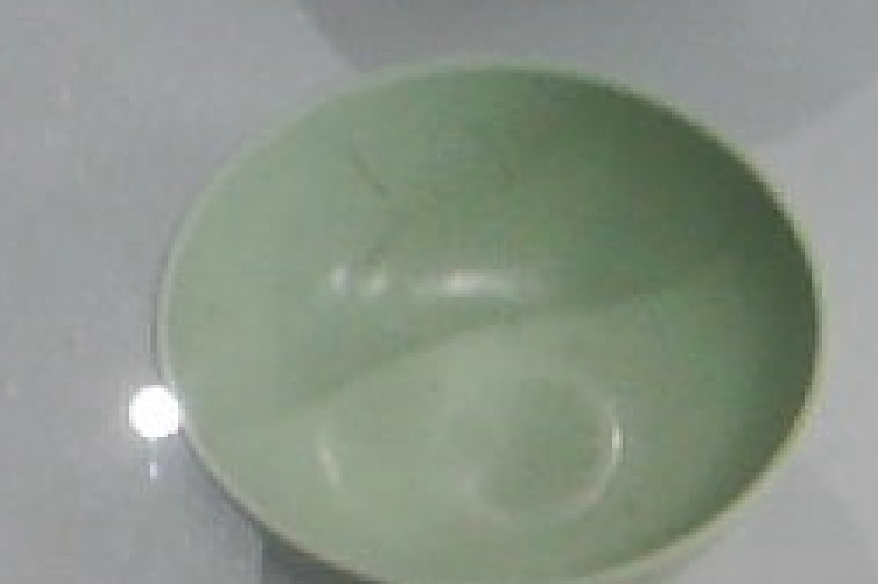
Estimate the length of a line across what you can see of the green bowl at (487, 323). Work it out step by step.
Real size ≈ 13.9 cm
Edges: (162, 333), (820, 333)
Size in pixels = 820 - 162 = 658 px
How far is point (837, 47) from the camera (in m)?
0.47
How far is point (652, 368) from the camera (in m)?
0.41
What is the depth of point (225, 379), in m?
0.38
